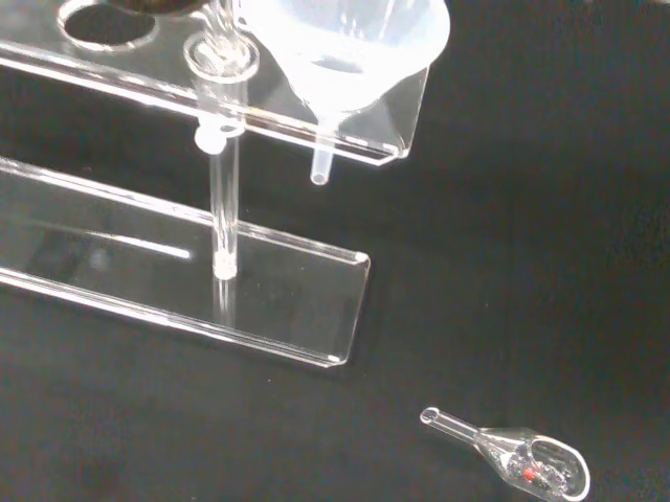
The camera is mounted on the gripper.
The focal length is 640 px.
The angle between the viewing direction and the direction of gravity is 38 degrees.
